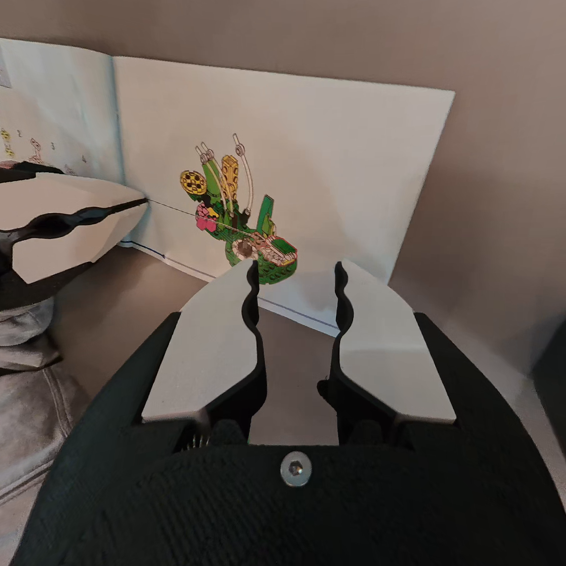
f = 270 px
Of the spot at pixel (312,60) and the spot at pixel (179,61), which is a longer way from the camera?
The spot at pixel (179,61) is further away.

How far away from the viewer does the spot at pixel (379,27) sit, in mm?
Roughly 104mm.

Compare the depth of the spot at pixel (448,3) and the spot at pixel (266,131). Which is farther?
The more distant is the spot at pixel (266,131).

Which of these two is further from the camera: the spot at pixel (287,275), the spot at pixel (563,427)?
The spot at pixel (287,275) lies farther out.

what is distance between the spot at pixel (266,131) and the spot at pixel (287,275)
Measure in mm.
That's roughly 79mm.

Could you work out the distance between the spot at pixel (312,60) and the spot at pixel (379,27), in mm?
roughly 29mm

